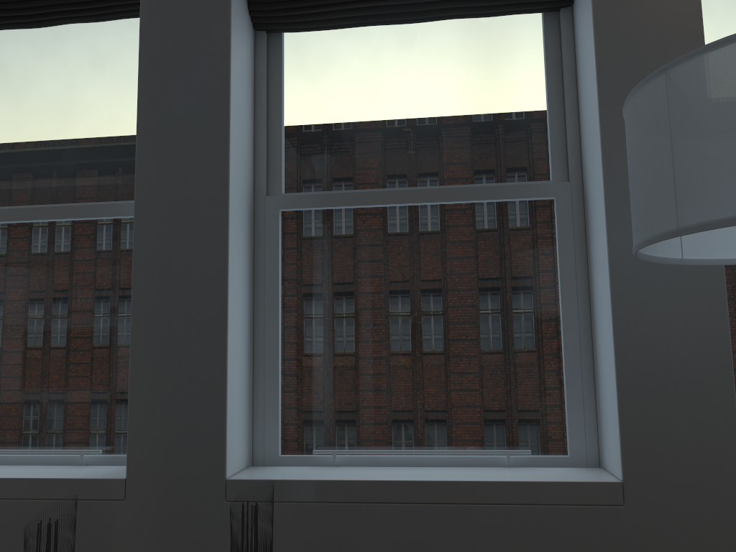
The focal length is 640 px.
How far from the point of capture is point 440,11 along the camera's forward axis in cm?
282

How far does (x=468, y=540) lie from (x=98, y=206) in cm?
215

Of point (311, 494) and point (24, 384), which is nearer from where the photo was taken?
point (311, 494)

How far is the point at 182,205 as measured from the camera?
8.36ft

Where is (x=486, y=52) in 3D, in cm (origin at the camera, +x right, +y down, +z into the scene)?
(53, -100, 286)

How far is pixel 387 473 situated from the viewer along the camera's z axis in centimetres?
246

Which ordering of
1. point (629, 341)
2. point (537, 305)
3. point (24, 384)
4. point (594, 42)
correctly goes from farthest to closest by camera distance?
point (24, 384) > point (537, 305) > point (594, 42) > point (629, 341)

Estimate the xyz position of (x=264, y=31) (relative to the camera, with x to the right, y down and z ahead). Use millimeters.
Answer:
(-482, -1131, 2955)

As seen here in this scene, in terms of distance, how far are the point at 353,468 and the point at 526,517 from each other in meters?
0.71

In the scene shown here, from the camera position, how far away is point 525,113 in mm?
2805

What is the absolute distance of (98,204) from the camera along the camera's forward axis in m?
2.95

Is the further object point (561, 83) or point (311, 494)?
point (561, 83)

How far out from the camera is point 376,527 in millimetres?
2306

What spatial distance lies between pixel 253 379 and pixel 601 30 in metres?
1.99

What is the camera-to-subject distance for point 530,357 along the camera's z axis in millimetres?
2638

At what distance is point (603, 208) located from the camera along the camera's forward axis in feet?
7.77

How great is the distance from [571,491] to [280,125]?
195 centimetres

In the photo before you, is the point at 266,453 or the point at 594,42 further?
the point at 266,453

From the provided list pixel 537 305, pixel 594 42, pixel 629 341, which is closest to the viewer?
pixel 629 341

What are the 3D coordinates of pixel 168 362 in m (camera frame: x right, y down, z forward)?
(-0.77, 0.34, 2.47)

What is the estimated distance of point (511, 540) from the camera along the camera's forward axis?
224cm

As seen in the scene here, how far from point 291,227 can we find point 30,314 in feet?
4.19

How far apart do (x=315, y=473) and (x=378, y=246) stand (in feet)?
3.21
